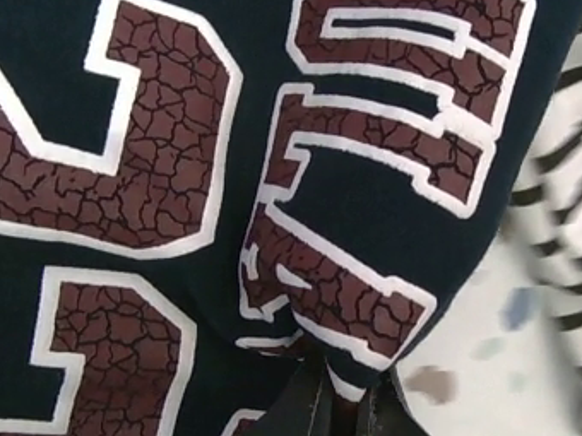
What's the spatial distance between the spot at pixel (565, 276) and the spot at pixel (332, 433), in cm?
13.5 cm.
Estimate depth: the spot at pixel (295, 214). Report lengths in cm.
12.4 cm.
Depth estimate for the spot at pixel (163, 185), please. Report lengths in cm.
14.2 cm.
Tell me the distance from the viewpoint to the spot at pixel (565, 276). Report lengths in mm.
205 mm.
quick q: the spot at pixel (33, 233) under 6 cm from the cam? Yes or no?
No.
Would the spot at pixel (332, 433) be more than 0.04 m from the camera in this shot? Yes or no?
Yes.
